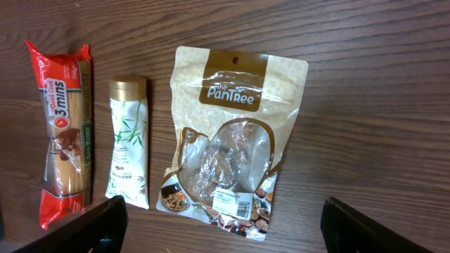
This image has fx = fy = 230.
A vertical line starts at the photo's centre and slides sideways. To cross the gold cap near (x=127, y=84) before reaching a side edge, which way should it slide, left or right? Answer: left
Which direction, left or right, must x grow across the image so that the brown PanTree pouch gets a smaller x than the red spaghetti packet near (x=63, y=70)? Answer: left
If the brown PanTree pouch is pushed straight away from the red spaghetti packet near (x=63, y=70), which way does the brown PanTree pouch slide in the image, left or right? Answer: right
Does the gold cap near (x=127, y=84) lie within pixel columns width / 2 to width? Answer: no
